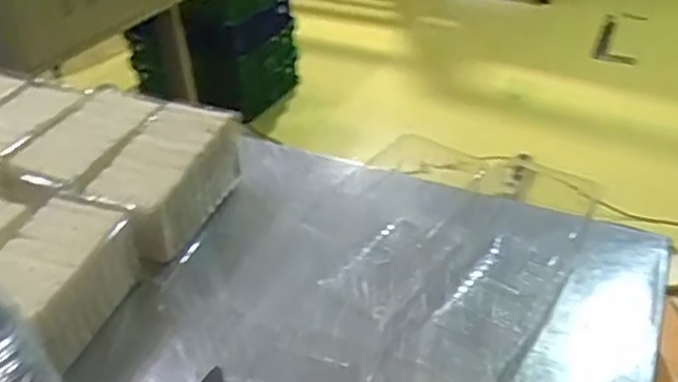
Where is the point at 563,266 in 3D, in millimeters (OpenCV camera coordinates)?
(248, 83, 748)

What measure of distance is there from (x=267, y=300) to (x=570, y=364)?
1.030 ft

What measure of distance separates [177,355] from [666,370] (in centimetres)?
132.9

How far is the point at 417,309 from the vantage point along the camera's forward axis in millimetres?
693

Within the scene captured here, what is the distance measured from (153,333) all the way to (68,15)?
3.754ft

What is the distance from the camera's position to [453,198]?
0.827 meters

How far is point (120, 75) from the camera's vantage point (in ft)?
8.506

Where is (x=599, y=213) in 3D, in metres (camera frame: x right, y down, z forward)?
(0.884, 0.077, 2.294)

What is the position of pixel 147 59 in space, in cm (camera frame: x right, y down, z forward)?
(-71.8, -49.4, 253.7)

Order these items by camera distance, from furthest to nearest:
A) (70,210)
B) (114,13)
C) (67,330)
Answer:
(114,13) > (70,210) > (67,330)

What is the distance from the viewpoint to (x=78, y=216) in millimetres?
702

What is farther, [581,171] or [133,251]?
[581,171]

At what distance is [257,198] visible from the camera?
0.867 metres

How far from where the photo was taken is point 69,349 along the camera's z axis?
651 mm

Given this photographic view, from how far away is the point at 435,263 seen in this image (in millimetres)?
827

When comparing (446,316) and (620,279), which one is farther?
(620,279)

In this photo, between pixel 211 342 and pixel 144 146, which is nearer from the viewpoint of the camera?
pixel 211 342

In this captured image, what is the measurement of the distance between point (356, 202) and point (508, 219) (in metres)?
0.197

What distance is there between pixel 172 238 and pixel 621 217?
5.996ft

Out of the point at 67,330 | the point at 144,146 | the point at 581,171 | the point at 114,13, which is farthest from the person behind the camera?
the point at 581,171

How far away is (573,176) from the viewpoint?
235.2 cm

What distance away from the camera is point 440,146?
2678mm

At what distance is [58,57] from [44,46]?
4.6 centimetres
